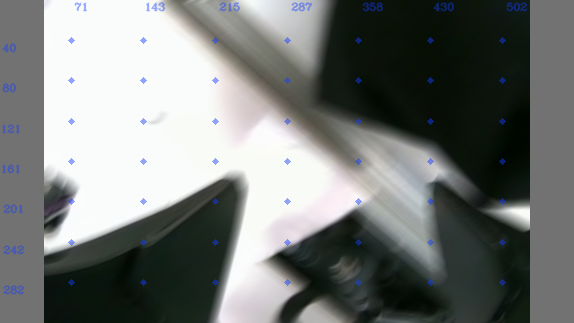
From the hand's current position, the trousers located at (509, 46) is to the right.
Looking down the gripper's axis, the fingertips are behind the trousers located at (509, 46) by 0.038 metres.
